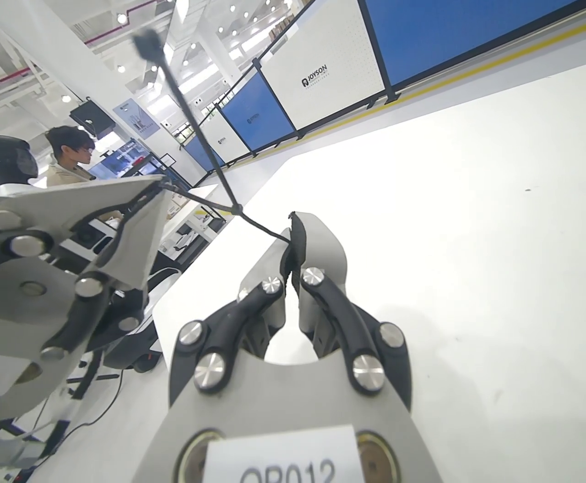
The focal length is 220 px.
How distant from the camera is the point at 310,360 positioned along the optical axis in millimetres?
199

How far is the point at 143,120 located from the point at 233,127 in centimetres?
151.5

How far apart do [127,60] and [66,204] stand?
6261 mm

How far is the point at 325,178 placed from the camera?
42.9 centimetres

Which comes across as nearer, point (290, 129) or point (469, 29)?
point (469, 29)

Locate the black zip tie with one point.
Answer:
(219, 175)

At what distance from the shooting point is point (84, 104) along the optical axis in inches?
119.05

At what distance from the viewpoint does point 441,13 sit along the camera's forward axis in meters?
1.47

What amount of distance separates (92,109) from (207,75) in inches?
106.93

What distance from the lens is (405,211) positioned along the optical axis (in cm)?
25.6

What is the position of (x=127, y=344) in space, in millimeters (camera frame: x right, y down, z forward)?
(-1073, 717, 1283)

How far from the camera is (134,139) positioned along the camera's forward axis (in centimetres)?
341.0

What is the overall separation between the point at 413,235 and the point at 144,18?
622.7 centimetres

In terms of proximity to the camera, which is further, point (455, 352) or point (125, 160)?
point (125, 160)

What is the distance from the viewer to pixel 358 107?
2277 millimetres

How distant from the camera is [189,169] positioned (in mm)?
4078

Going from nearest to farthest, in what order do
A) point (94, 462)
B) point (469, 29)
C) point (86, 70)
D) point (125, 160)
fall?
point (94, 462) → point (469, 29) → point (86, 70) → point (125, 160)

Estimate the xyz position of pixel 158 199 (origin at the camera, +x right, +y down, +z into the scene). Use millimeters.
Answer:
(-60, -14, 88)
